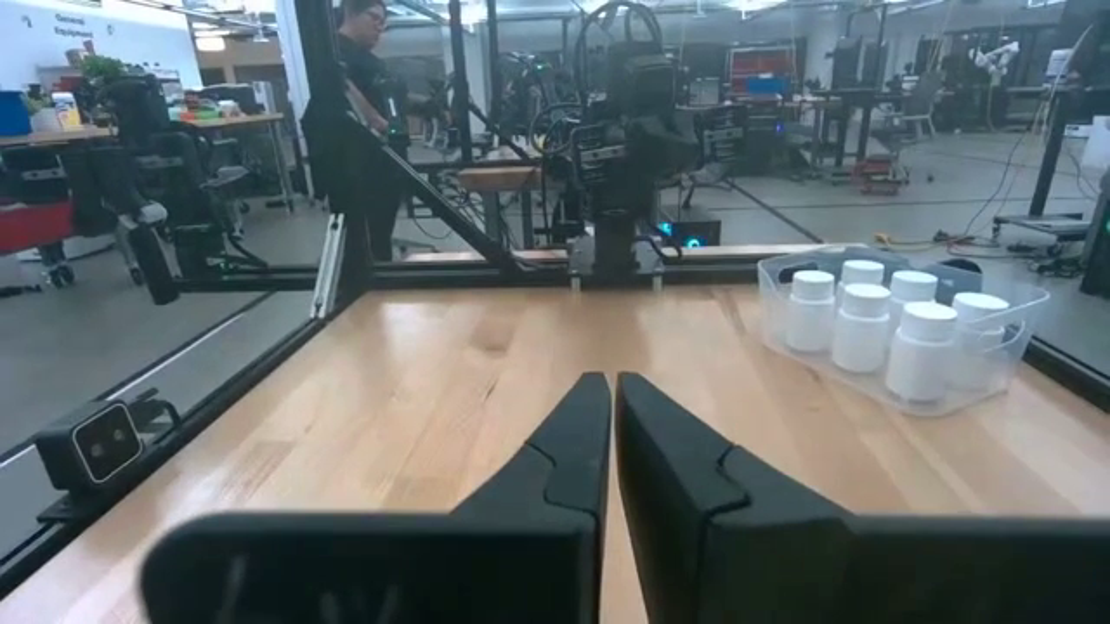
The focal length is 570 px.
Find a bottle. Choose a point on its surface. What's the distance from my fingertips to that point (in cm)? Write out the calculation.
Where the fingertips would meet: at (609, 412), depth ~ 10.9 cm
Bottle: at (861, 335), depth ~ 48.4 cm
Forward = object depth - fingertip depth = 48.4 - 10.9 = 37.5 cm
Right of the fingertips ~ 25.2 cm
Down from the fingertips ~ -0.2 cm
Straight-line distance = sqrt(forward**2 + right**2 + down**2) = sqrt(37.5**2 + 25.2**2 + (-0.2)**2) = 45.2 cm
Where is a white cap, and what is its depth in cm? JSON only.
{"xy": [927, 326], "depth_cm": 43.1}
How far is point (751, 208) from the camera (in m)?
4.230
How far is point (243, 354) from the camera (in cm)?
61.5
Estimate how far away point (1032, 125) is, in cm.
388.0
